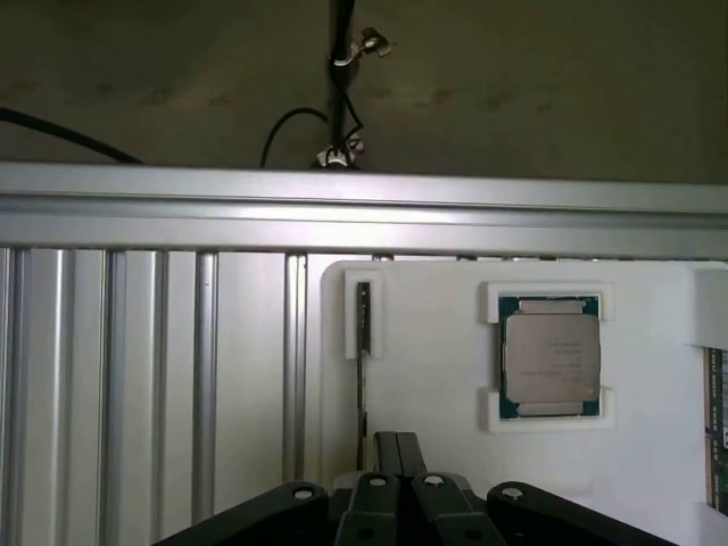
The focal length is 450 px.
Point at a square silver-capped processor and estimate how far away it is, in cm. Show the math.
Pixel: (552, 352)
Edge pixels: (504, 358), (600, 358)
Size in pixels = 600 - 504 = 96 px
Actual size ≈ 4.2 cm
Distance = focal length · actual size / size in pixels = 450 · 4.2 / 96 = 19.7 cm
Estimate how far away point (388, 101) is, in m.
1.100
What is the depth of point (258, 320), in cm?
20.2
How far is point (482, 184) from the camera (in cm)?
21.3
